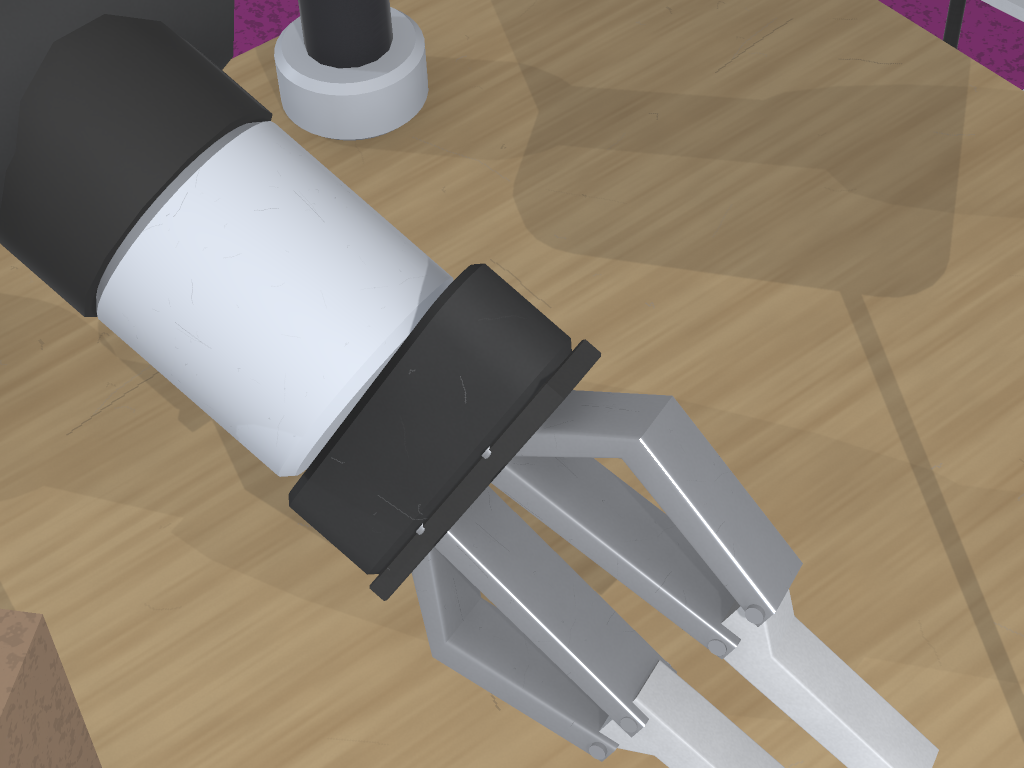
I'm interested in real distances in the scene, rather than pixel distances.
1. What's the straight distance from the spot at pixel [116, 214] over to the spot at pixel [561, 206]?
roughly 0.440 metres
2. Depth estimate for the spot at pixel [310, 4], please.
roughly 0.840 metres
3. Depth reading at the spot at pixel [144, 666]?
roughly 0.681 metres
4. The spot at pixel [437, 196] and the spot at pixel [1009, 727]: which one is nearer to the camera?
the spot at pixel [1009, 727]
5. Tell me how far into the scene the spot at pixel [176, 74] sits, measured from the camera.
roughly 0.432 metres
